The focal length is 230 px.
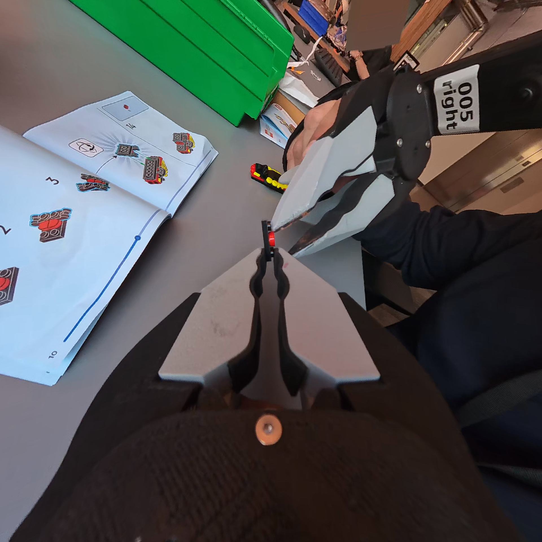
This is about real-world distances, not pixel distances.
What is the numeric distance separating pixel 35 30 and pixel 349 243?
15.97 inches

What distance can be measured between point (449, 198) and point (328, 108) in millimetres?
5336

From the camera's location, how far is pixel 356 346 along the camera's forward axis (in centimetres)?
7.3

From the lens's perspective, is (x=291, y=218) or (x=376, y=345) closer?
(x=376, y=345)

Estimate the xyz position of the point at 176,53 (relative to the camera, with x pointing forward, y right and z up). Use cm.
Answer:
(27.8, -11.6, 26.7)

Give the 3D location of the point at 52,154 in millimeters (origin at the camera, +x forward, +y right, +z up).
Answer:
(142, -136, 73)

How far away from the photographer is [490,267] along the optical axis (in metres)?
0.268

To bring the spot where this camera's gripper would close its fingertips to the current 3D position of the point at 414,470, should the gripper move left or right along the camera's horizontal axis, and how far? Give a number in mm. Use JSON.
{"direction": "right", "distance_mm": 28}

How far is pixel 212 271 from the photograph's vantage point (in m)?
0.185

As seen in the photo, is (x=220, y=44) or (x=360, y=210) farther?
(x=220, y=44)

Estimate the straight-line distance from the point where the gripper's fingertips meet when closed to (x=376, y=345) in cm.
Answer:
9.4

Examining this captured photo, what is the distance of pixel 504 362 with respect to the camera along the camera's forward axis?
0.689 feet

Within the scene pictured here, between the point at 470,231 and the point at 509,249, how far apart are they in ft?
0.185

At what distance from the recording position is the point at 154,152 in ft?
0.694

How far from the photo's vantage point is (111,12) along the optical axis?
0.264 m

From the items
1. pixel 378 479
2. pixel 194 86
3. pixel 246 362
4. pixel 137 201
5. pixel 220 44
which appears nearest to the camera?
pixel 378 479

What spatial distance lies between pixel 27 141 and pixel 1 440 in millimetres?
157

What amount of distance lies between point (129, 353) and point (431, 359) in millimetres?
302

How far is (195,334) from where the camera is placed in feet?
0.252

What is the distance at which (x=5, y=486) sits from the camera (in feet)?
0.280

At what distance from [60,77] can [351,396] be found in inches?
12.61

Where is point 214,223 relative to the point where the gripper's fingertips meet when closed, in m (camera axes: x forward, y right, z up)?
(0.061, -0.052, 0.030)

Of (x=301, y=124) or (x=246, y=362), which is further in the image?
(x=301, y=124)

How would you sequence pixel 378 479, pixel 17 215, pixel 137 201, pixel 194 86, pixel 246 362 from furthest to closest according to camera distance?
1. pixel 194 86
2. pixel 137 201
3. pixel 17 215
4. pixel 246 362
5. pixel 378 479

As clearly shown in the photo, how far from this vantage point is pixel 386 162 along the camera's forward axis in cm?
17.3

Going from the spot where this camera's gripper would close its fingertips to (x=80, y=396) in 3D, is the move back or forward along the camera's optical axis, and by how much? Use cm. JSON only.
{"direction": "back", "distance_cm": 4.4}

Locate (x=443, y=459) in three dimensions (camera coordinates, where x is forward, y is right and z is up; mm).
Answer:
(49, 37, -40)
